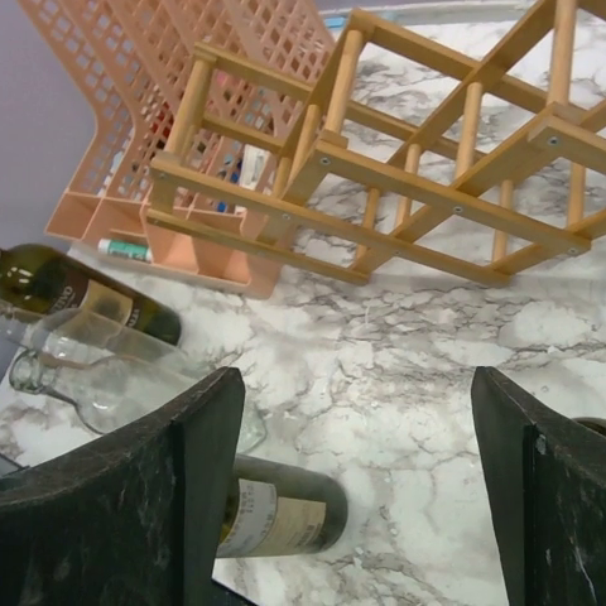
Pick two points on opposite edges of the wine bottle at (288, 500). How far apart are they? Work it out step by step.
Real span ~ 6.7 cm
Edges: (277, 555), (295, 467)
Span in the image = sqrt((295 - 277)**2 + (555 - 467)**2) = 90 px
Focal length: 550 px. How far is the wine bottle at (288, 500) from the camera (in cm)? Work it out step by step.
Distance from the camera = focal length * real span / span in the image = 550 * 6.7 / 90 = 40.9 cm
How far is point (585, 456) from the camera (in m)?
0.083
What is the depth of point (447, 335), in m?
0.544
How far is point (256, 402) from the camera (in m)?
0.598
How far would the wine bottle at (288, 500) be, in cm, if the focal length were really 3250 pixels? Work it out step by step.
Distance from the camera = focal length * real span / span in the image = 3250 * 6.7 / 90 = 241.9 cm
